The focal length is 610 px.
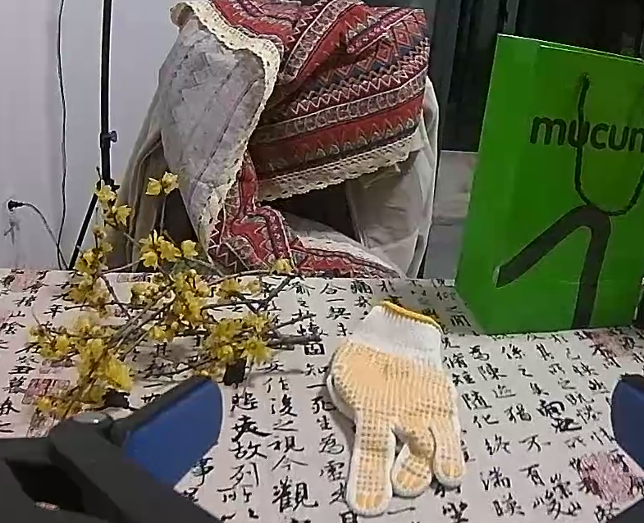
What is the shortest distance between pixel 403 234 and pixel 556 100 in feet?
2.533

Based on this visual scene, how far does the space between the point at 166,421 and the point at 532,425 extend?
398 mm

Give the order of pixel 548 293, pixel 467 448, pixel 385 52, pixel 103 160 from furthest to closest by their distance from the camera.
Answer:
1. pixel 103 160
2. pixel 385 52
3. pixel 548 293
4. pixel 467 448

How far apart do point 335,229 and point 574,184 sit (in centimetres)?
71.1

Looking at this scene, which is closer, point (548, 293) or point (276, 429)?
point (276, 429)

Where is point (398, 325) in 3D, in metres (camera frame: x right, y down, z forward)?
(0.066, 0.056, 0.531)

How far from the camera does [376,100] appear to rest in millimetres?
1049

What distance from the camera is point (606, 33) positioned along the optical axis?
3.321m

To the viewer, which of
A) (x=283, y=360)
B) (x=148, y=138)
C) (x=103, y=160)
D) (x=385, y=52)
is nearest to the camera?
(x=283, y=360)

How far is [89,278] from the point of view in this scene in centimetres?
57.1

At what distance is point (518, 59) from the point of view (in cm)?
50.2

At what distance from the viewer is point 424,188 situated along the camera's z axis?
4.049ft

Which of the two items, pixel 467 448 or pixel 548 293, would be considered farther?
pixel 548 293

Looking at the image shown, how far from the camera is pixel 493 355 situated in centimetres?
54.7

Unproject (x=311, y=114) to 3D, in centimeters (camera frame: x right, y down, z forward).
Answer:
(-2.2, -25.2, 104.0)

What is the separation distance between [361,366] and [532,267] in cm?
19.7

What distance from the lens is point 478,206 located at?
1.959ft

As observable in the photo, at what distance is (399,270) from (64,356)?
2.853 ft

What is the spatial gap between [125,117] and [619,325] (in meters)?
1.497

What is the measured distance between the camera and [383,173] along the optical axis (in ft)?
3.882

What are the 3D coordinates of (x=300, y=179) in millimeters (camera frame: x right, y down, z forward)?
(-39, -145, 1092)

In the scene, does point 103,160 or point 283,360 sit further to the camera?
point 103,160

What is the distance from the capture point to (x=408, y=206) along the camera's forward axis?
4.025 feet
